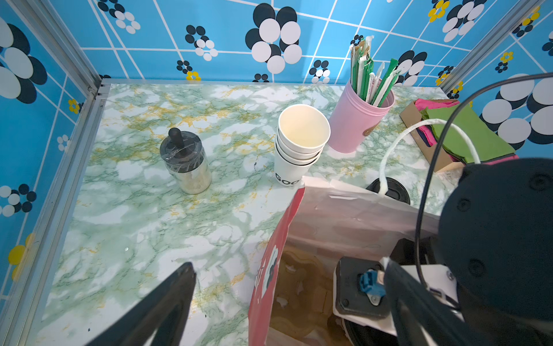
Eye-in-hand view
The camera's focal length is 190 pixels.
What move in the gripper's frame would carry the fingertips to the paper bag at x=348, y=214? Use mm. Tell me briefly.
Shift 62 millimetres right, 45 millimetres down and 89 millimetres forward.
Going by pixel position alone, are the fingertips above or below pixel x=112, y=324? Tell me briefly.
The fingertips appear above pixel x=112, y=324 in the picture.
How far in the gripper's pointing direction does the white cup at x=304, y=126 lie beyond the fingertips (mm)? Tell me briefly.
Around 288 millimetres to go.
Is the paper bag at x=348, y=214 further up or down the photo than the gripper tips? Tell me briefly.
In the photo, the paper bag at x=348, y=214 appears further up.
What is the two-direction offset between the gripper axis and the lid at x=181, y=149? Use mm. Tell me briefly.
The gripper should go 166 millimetres left and 35 millimetres down.
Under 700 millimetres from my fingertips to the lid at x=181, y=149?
yep
